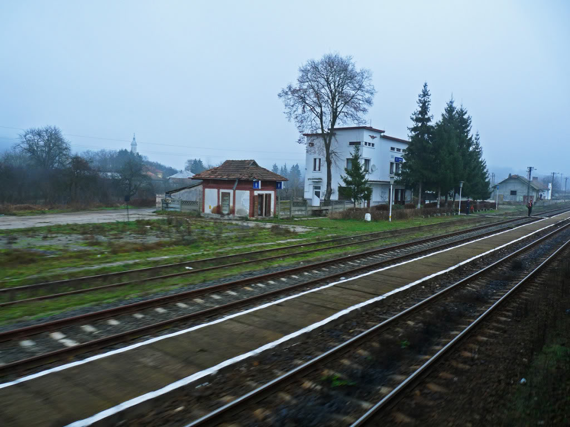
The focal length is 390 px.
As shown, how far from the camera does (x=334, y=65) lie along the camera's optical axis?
42.4 meters

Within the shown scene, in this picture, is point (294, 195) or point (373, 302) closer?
point (373, 302)

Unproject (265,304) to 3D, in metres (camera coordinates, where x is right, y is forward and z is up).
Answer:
(-0.44, 8.78, -2.04)

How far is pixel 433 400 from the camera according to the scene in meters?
5.00

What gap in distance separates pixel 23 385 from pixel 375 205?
44.3 m

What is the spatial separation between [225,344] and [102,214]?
109 feet

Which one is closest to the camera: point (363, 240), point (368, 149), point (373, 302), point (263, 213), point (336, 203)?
point (373, 302)

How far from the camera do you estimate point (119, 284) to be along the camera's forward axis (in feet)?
34.0

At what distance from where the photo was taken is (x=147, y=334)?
6.93m

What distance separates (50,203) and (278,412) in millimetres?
49189

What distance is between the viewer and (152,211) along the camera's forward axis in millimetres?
40656

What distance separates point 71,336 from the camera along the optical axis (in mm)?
6797

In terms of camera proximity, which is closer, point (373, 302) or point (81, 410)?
point (81, 410)

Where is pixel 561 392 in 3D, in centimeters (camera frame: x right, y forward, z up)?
(364, 519, -236)

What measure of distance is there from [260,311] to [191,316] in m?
1.44

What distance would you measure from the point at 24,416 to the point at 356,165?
3173 centimetres

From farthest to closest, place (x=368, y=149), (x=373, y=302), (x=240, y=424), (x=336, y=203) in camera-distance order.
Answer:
1. (x=368, y=149)
2. (x=336, y=203)
3. (x=373, y=302)
4. (x=240, y=424)

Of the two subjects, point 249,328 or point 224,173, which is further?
point 224,173

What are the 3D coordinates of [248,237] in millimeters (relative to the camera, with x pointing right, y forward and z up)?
(-1917, 20703, -1273)

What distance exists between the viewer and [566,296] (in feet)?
33.5

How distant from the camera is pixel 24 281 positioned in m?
10.9

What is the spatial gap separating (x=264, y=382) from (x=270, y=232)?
1781 centimetres

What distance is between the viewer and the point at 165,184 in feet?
224
